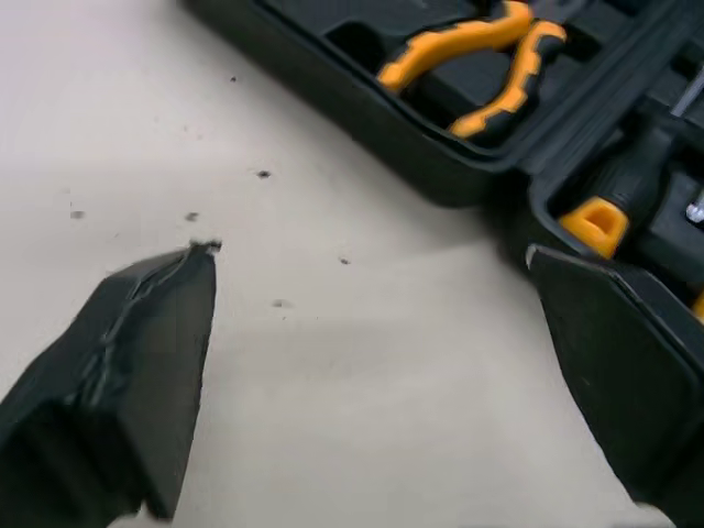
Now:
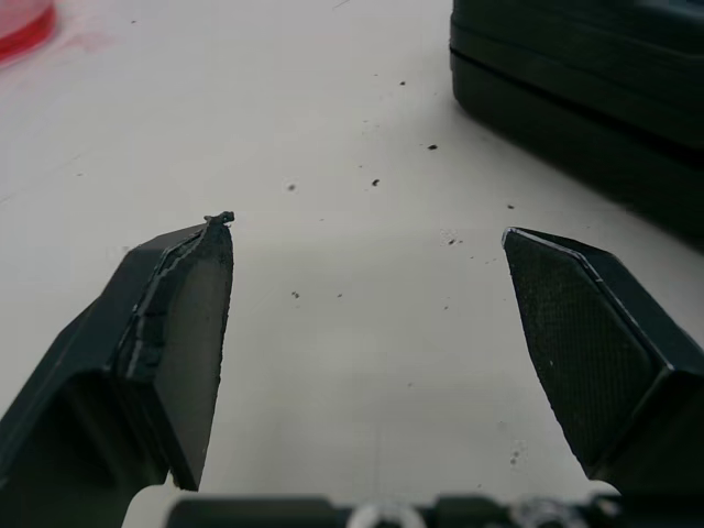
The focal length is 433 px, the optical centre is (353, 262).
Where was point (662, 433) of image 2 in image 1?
on the gripper
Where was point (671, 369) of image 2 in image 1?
on the gripper
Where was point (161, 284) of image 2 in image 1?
on the gripper
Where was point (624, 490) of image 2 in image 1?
on the gripper
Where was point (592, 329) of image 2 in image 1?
on the gripper
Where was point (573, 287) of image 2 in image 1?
on the gripper
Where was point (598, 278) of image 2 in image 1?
on the gripper
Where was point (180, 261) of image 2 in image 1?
on the gripper
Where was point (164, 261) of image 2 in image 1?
on the gripper
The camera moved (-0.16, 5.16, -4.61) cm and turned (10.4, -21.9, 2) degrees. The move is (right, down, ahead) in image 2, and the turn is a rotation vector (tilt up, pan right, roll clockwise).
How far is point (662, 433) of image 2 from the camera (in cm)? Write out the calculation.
Same point in image 1: it moves with the camera, so can't triangulate
Depth ≈ 5.8 cm
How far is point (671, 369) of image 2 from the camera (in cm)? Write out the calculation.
Same point in image 1: it moves with the camera, so can't triangulate
Depth ≈ 5.5 cm
